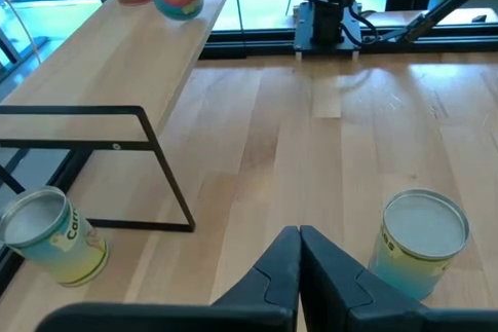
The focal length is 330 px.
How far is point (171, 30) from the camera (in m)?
0.438
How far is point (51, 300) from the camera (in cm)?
36.2
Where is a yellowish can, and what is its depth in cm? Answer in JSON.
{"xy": [45, 236], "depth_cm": 30.7}
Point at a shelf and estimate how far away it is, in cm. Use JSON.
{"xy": [89, 77], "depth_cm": 37.8}
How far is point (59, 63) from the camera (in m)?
0.406
